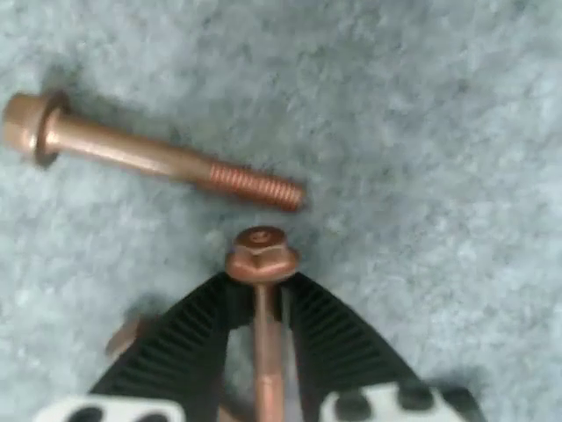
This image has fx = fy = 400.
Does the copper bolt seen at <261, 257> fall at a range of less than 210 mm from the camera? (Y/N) Y
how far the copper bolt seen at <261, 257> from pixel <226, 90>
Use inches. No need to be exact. 2 in
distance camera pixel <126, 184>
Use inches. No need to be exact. 4 in
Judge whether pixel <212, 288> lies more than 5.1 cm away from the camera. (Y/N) Y
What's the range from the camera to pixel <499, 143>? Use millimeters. 115 mm
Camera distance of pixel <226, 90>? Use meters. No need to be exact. 0.11 m
